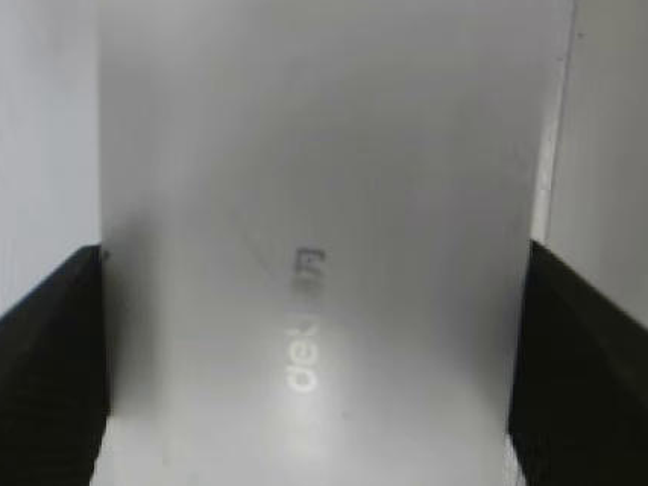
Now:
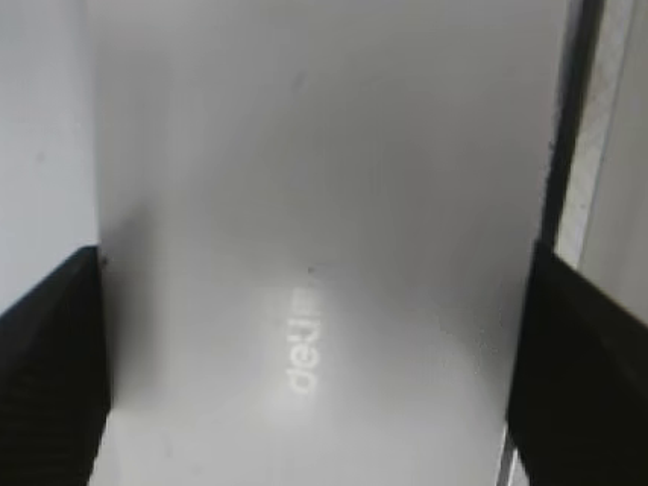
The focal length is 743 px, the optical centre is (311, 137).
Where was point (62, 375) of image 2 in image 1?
on the gripper
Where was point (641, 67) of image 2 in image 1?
out of view
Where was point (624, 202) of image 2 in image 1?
[596, 86]
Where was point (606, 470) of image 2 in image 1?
on the gripper
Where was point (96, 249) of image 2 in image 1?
on the gripper
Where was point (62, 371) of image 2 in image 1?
on the gripper
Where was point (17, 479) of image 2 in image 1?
on the gripper
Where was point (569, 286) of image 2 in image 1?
on the gripper
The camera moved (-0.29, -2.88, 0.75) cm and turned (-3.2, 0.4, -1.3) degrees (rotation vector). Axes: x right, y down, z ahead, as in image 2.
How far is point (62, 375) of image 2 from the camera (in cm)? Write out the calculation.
Match in image 1: it moves with the camera, so can't triangulate
Estimated depth ≈ 9.5 cm
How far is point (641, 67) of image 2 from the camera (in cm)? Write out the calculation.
Match in image 1: out of view, so can't triangulate
Estimated depth ≈ 12.9 cm
